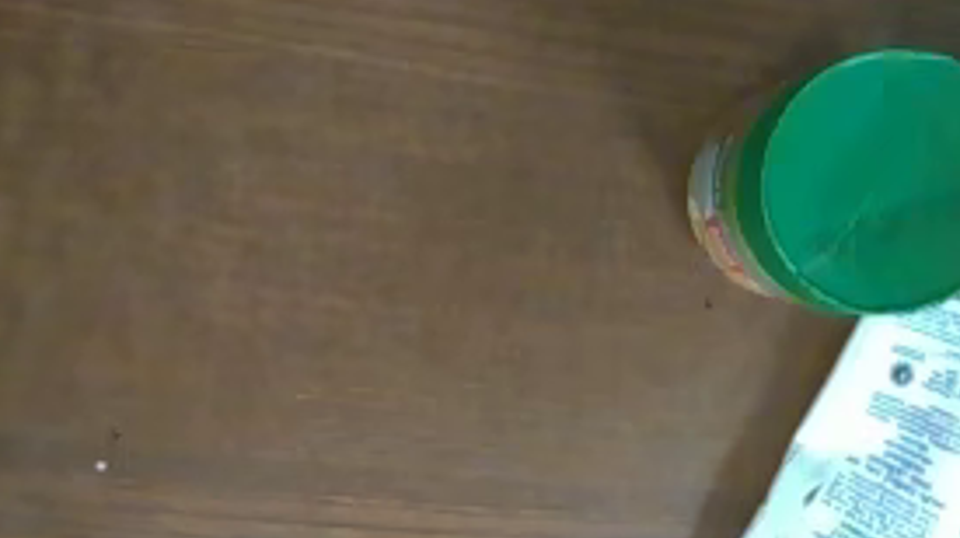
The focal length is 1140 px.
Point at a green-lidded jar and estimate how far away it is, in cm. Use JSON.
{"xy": [853, 200], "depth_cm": 27.8}
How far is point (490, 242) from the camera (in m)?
0.364
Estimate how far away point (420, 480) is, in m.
0.372
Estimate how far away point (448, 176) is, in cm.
36.2
